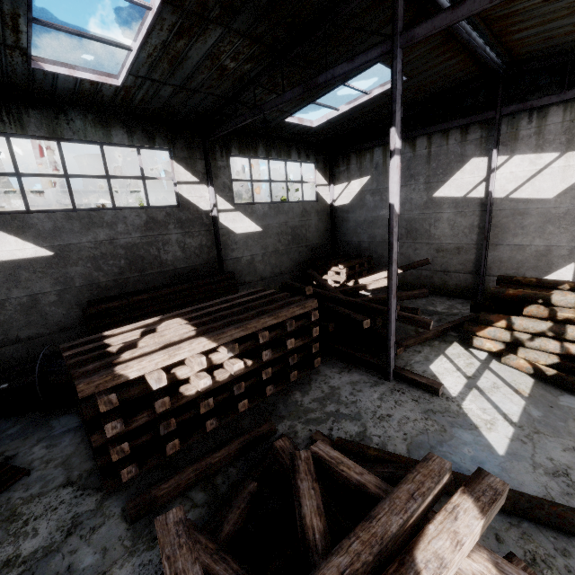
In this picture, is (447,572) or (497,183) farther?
(497,183)

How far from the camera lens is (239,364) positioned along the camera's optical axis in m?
6.01

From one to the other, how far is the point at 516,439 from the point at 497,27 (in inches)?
398

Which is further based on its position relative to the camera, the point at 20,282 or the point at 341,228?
the point at 341,228

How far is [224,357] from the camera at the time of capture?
607 cm

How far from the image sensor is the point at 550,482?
14.6 feet

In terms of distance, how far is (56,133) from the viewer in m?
8.35

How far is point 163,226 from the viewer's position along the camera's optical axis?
1075cm

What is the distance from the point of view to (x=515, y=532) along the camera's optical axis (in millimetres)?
3818

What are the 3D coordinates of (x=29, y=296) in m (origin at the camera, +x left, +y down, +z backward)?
(7.58, 0.28, -8.44)

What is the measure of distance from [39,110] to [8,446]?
28.2ft

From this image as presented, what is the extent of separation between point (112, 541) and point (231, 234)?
34.5 feet

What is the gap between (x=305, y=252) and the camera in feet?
52.8

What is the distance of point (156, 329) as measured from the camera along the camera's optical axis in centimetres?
646

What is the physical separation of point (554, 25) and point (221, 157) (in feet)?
35.5

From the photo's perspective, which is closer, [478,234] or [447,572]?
[447,572]

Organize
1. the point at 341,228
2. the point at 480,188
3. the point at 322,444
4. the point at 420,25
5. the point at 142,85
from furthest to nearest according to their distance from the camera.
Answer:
the point at 341,228 > the point at 480,188 > the point at 142,85 > the point at 420,25 > the point at 322,444

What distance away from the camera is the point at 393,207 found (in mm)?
6199

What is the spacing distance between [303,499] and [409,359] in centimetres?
645

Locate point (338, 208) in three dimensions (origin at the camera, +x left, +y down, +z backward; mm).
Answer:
(-2966, -4593, -16797)

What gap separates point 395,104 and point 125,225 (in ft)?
29.2

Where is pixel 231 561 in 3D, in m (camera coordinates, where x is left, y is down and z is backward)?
(0.52, 2.54, -2.67)

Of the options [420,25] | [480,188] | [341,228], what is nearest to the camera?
[420,25]
